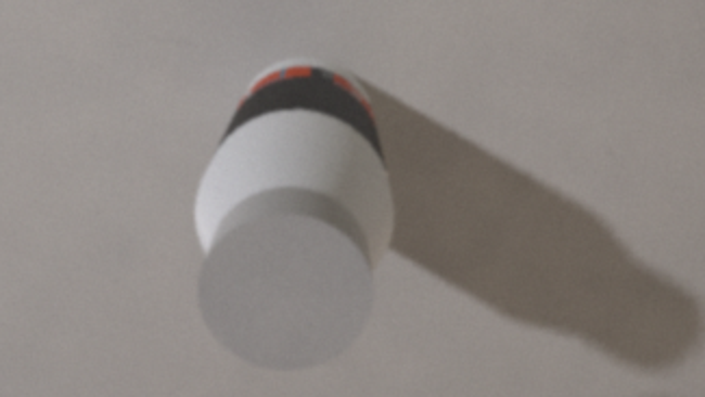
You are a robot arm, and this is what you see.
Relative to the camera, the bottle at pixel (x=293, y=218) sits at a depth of 12 centimetres.
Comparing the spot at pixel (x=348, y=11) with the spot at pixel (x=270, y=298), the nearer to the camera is the spot at pixel (x=270, y=298).
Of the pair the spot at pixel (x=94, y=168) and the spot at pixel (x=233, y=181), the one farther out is the spot at pixel (x=94, y=168).
